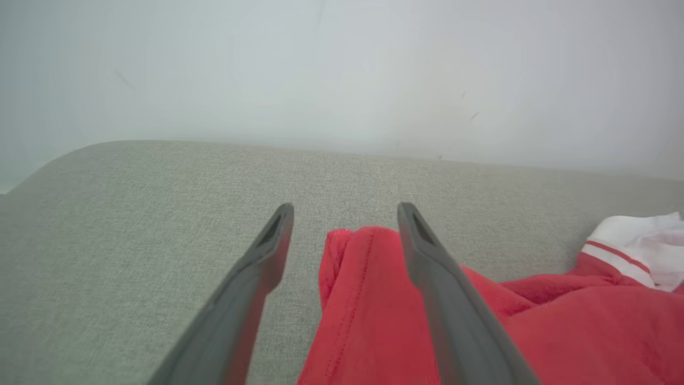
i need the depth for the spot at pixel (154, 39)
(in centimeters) I'd estimate 35.9 centimeters.
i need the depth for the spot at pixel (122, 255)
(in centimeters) I'd estimate 19.4 centimeters.
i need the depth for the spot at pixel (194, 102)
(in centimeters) I'd estimate 42.4 centimeters.
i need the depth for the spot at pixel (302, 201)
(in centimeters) I'd estimate 25.1 centimeters.
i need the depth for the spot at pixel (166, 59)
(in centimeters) I'd estimate 37.9 centimeters.
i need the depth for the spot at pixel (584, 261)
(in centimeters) I'd estimate 20.7 centimeters.
